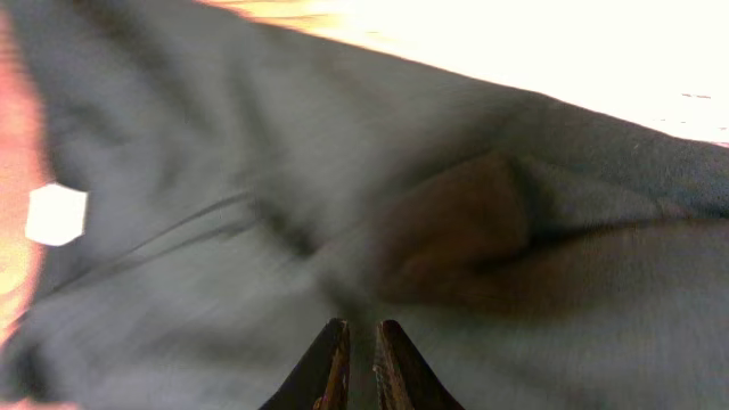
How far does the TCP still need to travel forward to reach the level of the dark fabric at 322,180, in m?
Roughly 0.069 m.

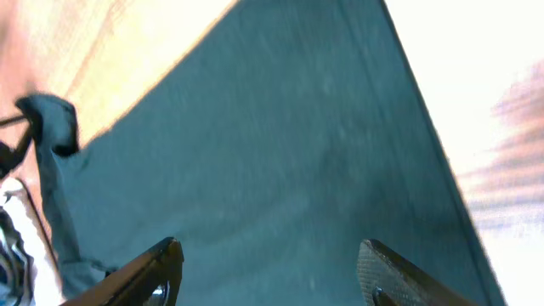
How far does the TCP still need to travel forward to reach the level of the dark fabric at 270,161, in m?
Roughly 0.098 m.

